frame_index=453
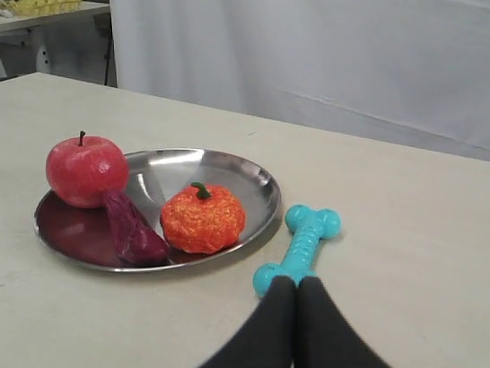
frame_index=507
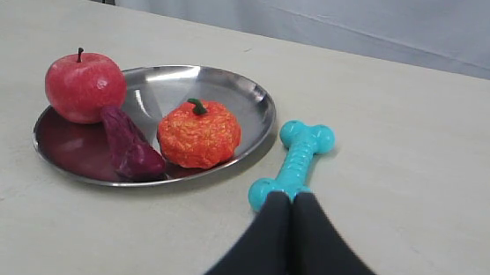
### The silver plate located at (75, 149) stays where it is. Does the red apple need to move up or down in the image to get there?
Down

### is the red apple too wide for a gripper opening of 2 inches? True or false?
True

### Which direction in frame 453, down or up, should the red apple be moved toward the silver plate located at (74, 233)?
Down

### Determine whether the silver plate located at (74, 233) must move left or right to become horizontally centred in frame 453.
Right

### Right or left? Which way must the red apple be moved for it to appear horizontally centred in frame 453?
Right

